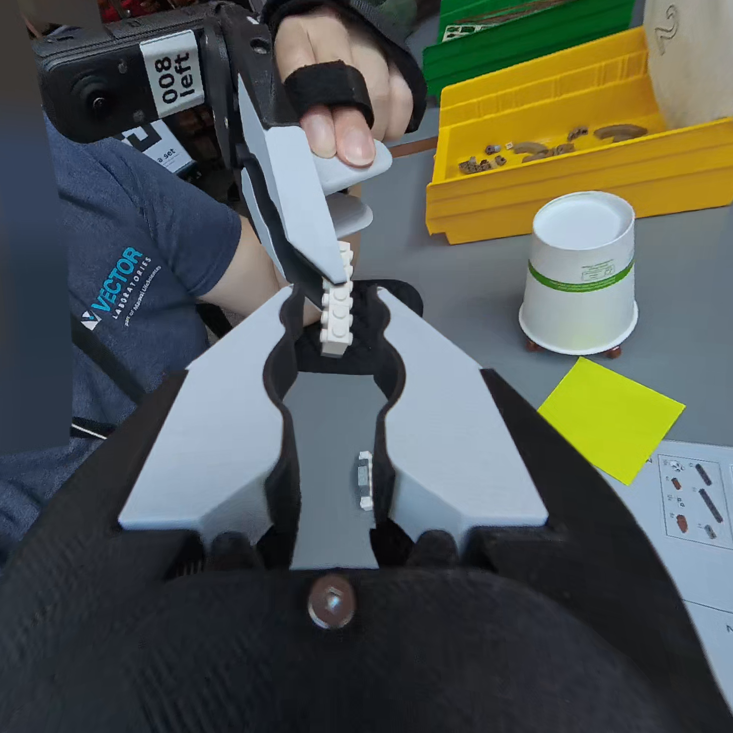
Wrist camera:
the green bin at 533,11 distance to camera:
0.53 m.
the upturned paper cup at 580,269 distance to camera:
0.28 m.
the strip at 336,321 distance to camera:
0.15 m.
